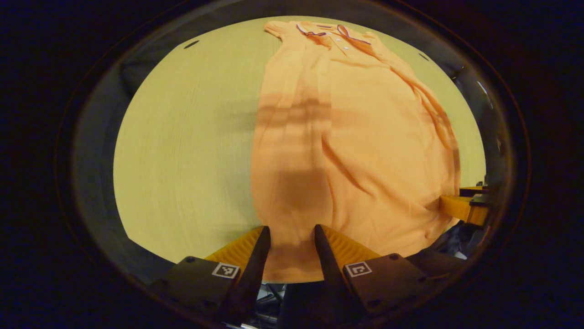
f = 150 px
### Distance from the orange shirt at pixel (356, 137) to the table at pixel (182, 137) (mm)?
approx. 213 millimeters

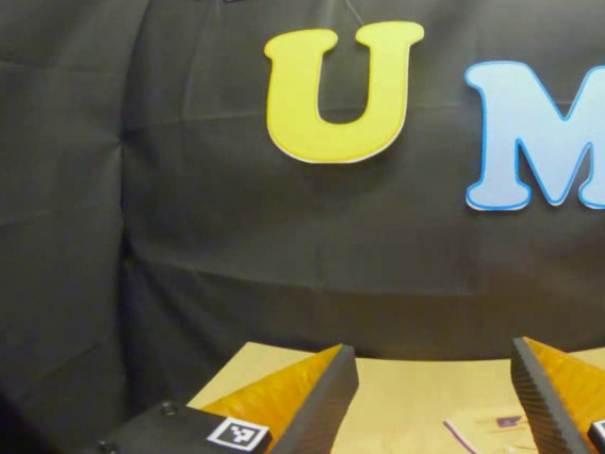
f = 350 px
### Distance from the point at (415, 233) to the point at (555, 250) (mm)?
approx. 299 millimeters

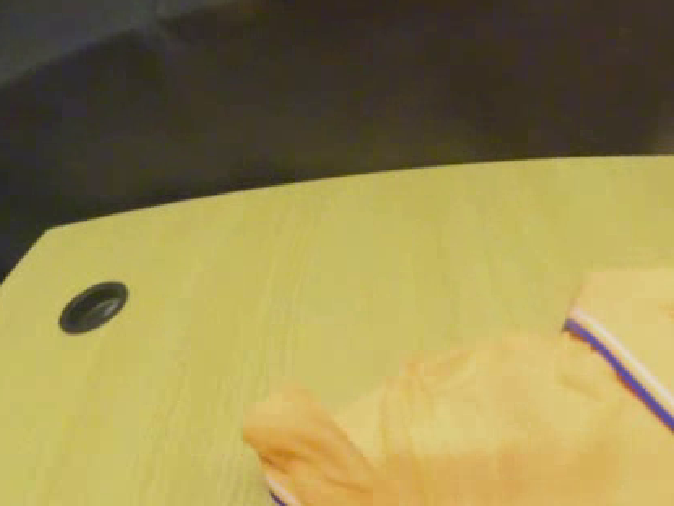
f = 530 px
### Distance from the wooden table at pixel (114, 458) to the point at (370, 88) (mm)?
approx. 365 millimeters

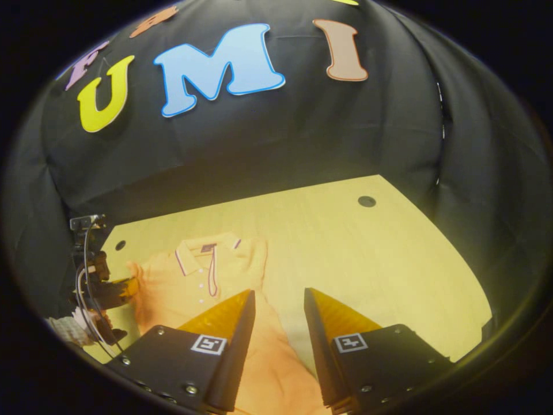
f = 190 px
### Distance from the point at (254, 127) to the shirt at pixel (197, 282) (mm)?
approx. 489 millimeters

